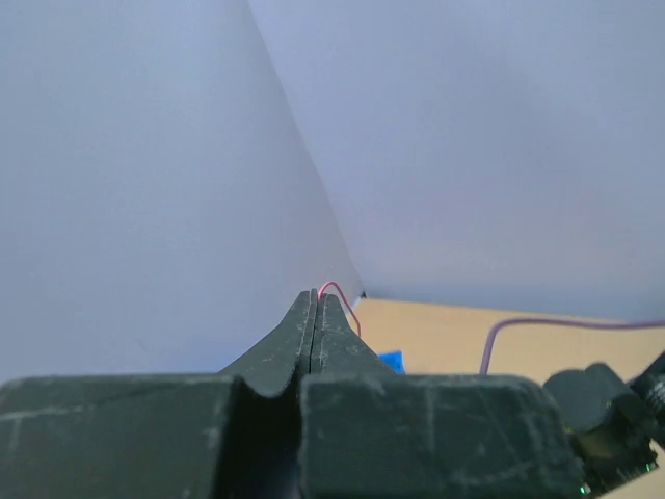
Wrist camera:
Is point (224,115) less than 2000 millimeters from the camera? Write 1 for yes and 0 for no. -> 1
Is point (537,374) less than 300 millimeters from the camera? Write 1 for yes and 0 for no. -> 0
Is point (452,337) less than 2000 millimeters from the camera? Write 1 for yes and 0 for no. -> 1
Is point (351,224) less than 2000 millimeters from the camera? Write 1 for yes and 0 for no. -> 1
